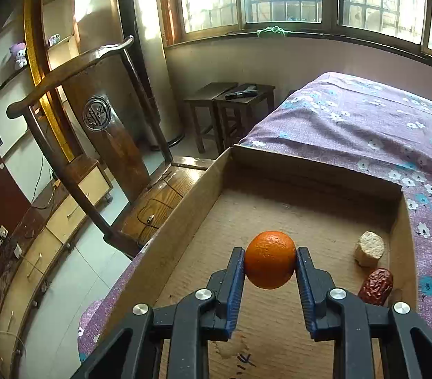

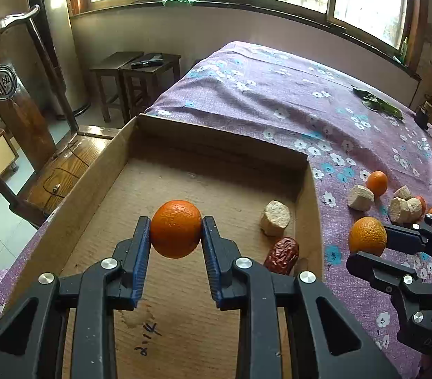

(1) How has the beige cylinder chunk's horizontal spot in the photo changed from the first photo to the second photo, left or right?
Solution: left
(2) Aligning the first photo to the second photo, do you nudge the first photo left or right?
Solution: left
